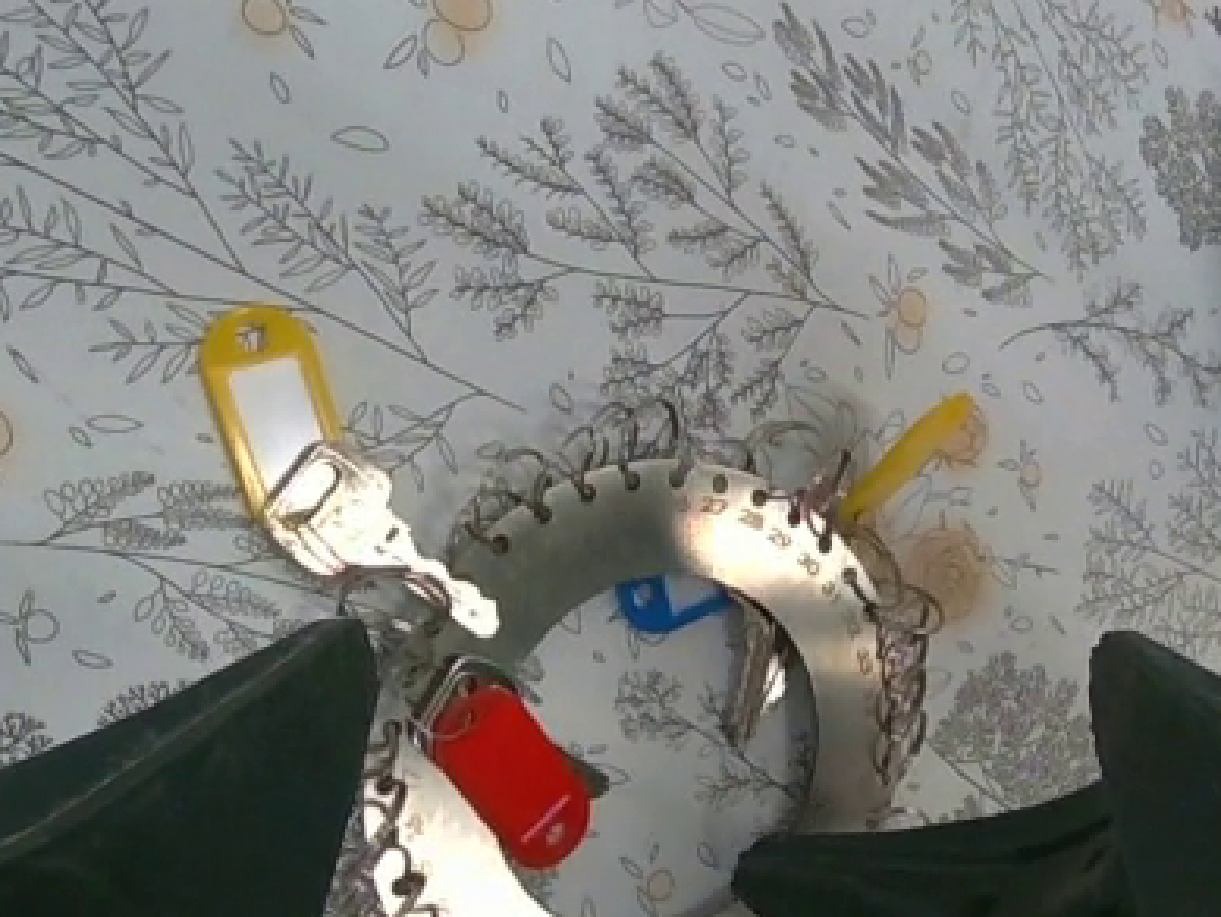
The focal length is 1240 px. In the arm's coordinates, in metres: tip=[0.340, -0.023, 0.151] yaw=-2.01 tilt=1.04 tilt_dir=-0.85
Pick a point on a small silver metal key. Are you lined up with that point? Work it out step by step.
Small silver metal key: pixel (328, 513)
Spot straight below the gripper: (375, 608)
Offset right in the image ≈ -0.012 m
Offset up in the image ≈ 0.020 m
Image right, in the arm's axes = (cos(yaw), sin(yaw)) = (cos(-2.01), sin(-2.01)) = (-0.425, -0.905)
Image up, in the arm's axes = (-sin(yaw), cos(yaw)) = (0.905, -0.425)
Move = offset right × image right + offset up × image up = -0.012 × (-0.425, -0.905) + 0.020 × (0.905, -0.425) = (0.023, 0.002) m
Target = tip + move = (0.340, -0.023) + (0.023, 0.002) = (0.363, -0.021) m
Distance to move = √(0.023² + 0.002²) = 0.023 m
Lined up (within 0.02 m)? 0.023 ≥ 0.02, so no
